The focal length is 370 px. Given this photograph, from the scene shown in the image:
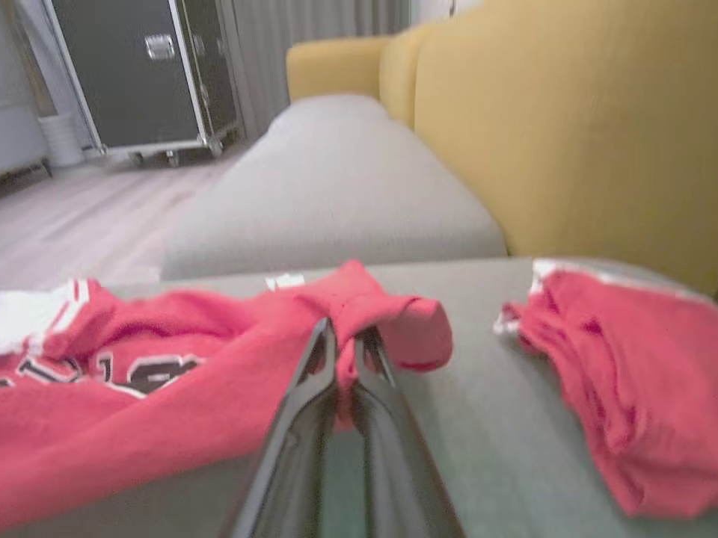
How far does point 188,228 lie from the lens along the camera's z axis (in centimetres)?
59.4

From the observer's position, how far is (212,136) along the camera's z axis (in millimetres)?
2447

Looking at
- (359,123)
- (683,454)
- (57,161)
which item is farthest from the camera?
(57,161)

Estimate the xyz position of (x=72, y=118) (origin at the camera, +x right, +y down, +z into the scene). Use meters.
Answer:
(-2.099, -1.108, 2.638)

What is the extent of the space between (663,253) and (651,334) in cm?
40.4

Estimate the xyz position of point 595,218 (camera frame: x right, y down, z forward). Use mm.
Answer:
(310, -65, 501)

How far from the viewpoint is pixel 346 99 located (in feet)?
7.040

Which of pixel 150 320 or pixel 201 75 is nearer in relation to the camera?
pixel 150 320

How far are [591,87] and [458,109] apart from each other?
47.2 cm

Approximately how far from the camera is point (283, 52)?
3112mm

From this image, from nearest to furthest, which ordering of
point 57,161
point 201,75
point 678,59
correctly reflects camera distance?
1. point 678,59
2. point 201,75
3. point 57,161

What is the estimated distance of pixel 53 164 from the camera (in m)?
2.614

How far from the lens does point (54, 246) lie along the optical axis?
1.415 meters

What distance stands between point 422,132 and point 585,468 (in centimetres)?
122.9

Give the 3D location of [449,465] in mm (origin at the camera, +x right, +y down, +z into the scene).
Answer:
(47, 101, 184)

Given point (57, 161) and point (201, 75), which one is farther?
point (57, 161)

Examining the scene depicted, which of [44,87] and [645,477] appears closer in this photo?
[645,477]

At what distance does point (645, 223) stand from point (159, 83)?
8.236ft

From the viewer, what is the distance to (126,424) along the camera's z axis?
137mm

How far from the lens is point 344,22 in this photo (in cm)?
304.9

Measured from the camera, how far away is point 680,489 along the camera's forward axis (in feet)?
0.495

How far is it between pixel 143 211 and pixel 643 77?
185.8cm

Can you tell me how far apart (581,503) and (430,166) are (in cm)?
73.6
